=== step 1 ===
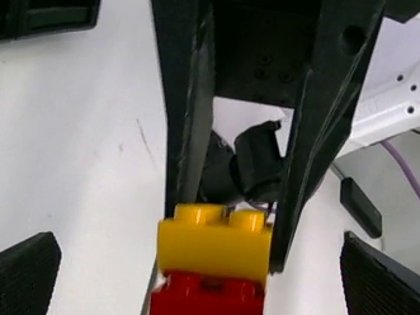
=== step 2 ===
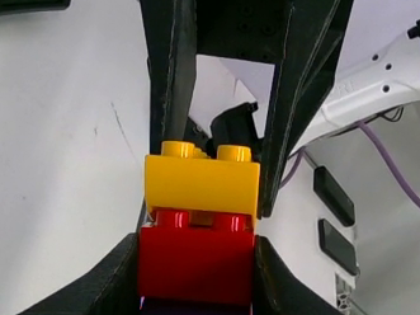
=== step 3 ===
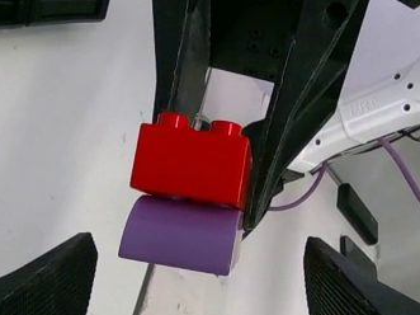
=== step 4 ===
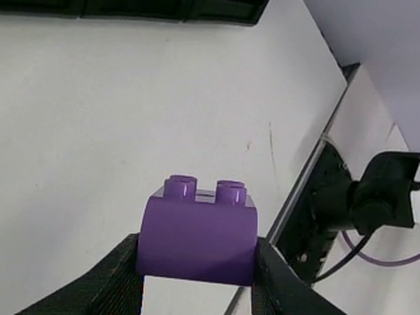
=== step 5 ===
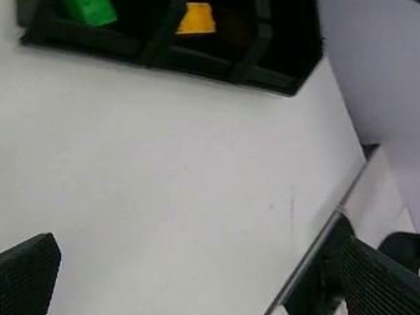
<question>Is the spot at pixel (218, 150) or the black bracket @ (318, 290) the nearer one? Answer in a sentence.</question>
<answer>In the depth comparison of the spot at pixel (218, 150) and the black bracket @ (318, 290), the closer one is the spot at pixel (218, 150).</answer>
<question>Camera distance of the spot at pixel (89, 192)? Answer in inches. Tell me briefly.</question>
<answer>The camera depth at the spot at pixel (89, 192) is 17.2in.</answer>
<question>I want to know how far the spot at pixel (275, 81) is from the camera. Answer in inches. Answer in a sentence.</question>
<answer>Measured from the camera, the spot at pixel (275, 81) is 24.0in away.</answer>
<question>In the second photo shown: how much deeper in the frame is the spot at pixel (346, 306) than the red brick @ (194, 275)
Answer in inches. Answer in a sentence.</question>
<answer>Taking the red brick @ (194, 275) as the reference, the spot at pixel (346, 306) is farther away by 31.9in.</answer>
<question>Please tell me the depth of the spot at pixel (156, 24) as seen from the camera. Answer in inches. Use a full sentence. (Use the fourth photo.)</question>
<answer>The camera's distance to the spot at pixel (156, 24) comes out to 20.9in.</answer>
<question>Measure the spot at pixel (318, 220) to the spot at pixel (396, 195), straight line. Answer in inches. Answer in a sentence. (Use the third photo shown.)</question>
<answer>The direct distance between the spot at pixel (318, 220) and the spot at pixel (396, 195) works out to 12.3in.</answer>
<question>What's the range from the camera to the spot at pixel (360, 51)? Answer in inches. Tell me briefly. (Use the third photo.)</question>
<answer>The spot at pixel (360, 51) is at a depth of 32.5in.</answer>
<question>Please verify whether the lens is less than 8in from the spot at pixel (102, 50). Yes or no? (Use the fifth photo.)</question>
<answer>no</answer>
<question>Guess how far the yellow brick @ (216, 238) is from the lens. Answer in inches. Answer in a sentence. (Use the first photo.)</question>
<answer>The estimated depth of the yellow brick @ (216, 238) from the camera is 5.5in.</answer>
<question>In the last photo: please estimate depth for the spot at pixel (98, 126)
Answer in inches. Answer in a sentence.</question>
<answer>The spot at pixel (98, 126) appears at a camera distance of 17.9in.</answer>
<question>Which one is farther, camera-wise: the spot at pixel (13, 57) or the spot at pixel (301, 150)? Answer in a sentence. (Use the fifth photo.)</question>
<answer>Of the spot at pixel (13, 57) and the spot at pixel (301, 150), the more distant from the viewpoint is the spot at pixel (301, 150).</answer>
